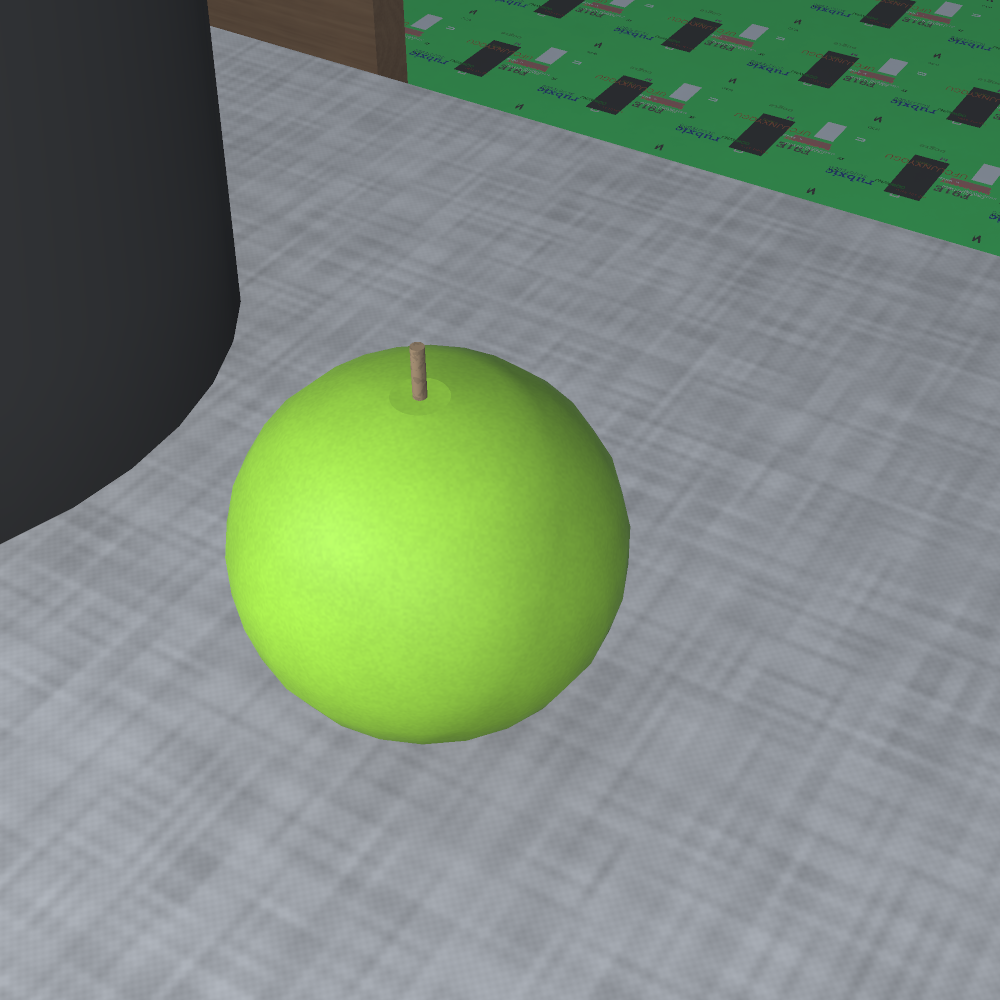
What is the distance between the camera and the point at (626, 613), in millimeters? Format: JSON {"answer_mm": 326}
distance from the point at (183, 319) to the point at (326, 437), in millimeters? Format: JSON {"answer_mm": 107}
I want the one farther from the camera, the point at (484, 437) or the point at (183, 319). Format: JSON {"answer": "point at (183, 319)"}
